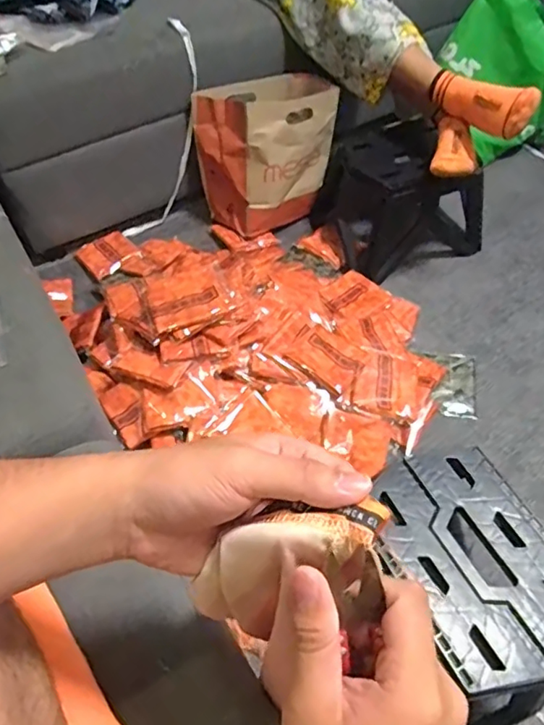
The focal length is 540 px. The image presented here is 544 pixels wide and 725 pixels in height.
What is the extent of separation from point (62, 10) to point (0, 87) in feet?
0.72

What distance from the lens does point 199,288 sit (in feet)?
3.10

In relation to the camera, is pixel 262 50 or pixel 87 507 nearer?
pixel 87 507

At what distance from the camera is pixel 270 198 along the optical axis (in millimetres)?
1230

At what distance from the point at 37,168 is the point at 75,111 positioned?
0.452 feet

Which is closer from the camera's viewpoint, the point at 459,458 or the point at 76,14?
the point at 459,458

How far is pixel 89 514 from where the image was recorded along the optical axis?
0.870 feet

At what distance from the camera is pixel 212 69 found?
1152 millimetres

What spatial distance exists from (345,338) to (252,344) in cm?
19.5

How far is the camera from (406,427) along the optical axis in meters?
0.96

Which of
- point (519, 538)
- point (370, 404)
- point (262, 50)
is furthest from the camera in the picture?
point (262, 50)

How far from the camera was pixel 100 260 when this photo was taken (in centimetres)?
130.8

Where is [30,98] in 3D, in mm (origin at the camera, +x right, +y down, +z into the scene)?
(-460, -504, 1036)

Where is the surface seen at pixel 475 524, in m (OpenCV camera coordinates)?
(0.248, 0.198, 0.663)

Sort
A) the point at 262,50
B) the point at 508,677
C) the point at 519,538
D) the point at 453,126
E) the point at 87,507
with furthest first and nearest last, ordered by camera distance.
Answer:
the point at 262,50, the point at 453,126, the point at 519,538, the point at 508,677, the point at 87,507

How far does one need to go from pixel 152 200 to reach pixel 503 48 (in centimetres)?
91.8

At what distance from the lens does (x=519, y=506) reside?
2.242ft

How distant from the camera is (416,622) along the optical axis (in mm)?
236

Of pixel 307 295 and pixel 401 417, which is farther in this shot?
pixel 307 295

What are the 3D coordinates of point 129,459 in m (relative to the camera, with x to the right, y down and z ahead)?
(-0.073, 0.050, 0.278)

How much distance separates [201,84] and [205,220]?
33.0 centimetres

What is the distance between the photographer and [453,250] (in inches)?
50.44

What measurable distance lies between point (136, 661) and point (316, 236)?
1013 millimetres
